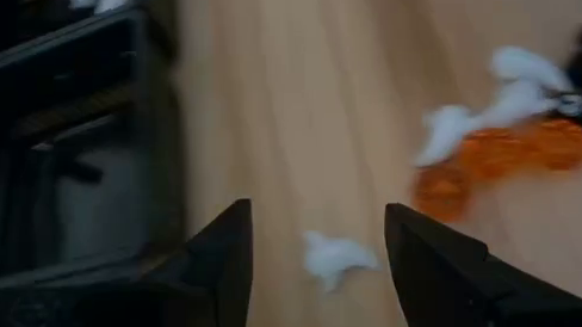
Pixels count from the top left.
> what depth is the spot at pixel (426,191) at
Give it in m.
approximately 0.156 m
> the depth at the spot at pixel (339,192) (m)?
approximately 0.175 m
> Which one is closer up, the spot at pixel (144,63) or the spot at pixel (558,104)?
the spot at pixel (558,104)
> How far is the spot at pixel (215,178) from me, looking through this camera (m)?
approximately 0.198 m
> How far back from the lens is the spot at pixel (292,316) (m)?
approximately 0.165 m
> How far into the scene is the spot at pixel (577,220), counting from the camera (m)?
approximately 0.142 m
> Say how far the spot at pixel (426,191) is from the spot at pixel (215,178). Give it in m.
approximately 0.102 m
